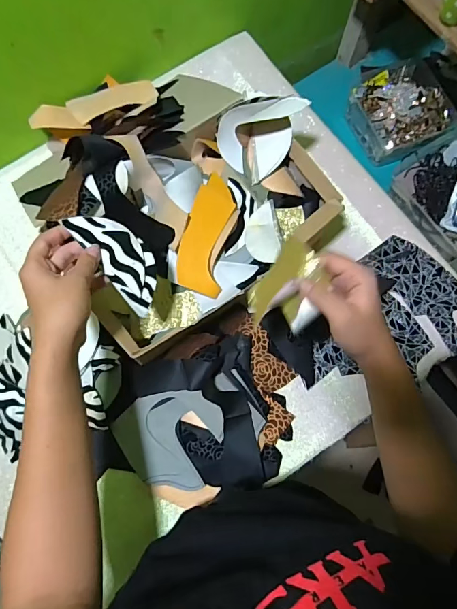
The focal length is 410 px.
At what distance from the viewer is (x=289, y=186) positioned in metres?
0.569

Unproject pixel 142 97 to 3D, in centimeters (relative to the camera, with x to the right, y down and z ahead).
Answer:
(-12.5, -29.7, 61.5)

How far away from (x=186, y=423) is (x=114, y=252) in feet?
0.773

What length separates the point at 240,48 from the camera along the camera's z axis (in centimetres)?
68.9

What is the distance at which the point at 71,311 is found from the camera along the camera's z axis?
1.212ft

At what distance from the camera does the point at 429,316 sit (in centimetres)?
57.7

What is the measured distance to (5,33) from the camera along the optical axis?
49.5cm

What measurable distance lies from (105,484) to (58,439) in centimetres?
21.8

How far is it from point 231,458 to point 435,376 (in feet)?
3.264

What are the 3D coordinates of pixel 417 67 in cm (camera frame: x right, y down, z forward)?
(34.7, -43.3, 78.0)

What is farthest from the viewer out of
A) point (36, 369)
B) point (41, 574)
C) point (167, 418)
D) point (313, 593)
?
point (167, 418)

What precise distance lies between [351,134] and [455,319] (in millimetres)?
427

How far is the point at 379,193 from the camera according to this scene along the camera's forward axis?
62.1 cm

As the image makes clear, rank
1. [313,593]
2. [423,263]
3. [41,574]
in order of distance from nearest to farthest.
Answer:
[313,593]
[41,574]
[423,263]

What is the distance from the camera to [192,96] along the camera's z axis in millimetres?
601

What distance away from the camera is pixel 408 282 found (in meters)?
0.584

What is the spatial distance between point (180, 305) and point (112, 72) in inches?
14.29

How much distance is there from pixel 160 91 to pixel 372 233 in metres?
0.381

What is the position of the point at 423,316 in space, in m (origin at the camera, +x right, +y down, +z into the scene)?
(0.275, 0.018, 0.577)

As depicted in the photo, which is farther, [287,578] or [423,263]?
[423,263]

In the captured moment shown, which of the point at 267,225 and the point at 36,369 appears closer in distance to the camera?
the point at 36,369

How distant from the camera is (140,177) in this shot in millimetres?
547
